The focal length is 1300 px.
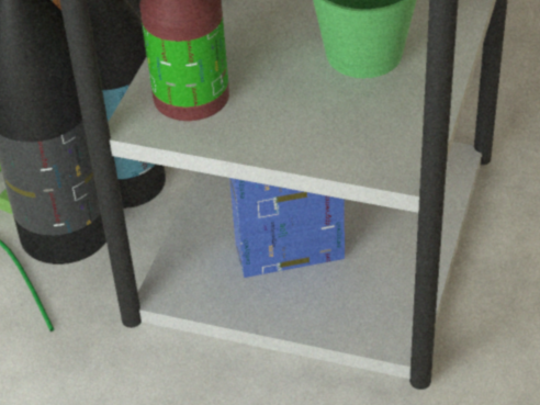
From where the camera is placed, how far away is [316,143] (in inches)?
39.40

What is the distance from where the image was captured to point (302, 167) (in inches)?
38.68

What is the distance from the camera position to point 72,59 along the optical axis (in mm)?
952

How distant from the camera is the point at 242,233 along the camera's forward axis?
1137 millimetres

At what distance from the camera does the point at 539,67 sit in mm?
1395

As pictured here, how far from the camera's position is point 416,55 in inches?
42.16

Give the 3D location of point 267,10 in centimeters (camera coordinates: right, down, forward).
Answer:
(-0.2, -16.6, 112.2)

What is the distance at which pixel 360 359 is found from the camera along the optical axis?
3.651 feet

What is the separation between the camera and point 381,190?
96.2 centimetres

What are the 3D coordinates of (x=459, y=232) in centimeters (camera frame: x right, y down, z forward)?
(17.6, 2.8, 120.7)

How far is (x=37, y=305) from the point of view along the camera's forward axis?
1185mm

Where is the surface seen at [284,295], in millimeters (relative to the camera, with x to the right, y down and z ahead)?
(13, 83, 1162)
